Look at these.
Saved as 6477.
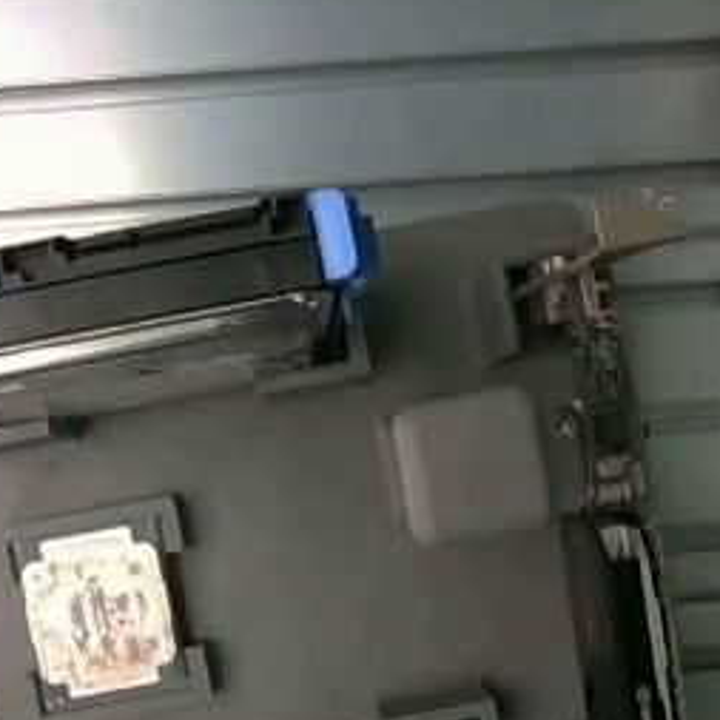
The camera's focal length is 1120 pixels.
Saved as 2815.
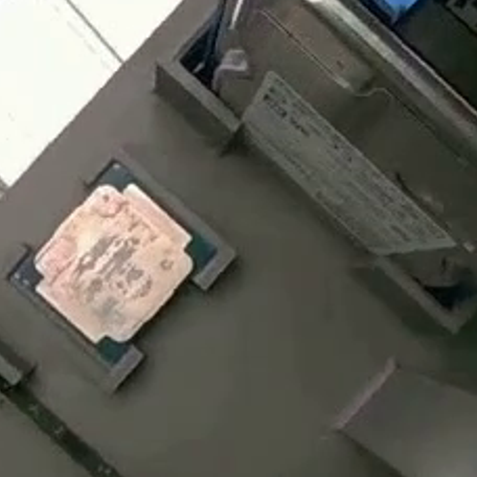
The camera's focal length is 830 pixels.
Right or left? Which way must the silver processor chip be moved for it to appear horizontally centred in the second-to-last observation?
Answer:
right
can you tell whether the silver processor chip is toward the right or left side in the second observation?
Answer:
left
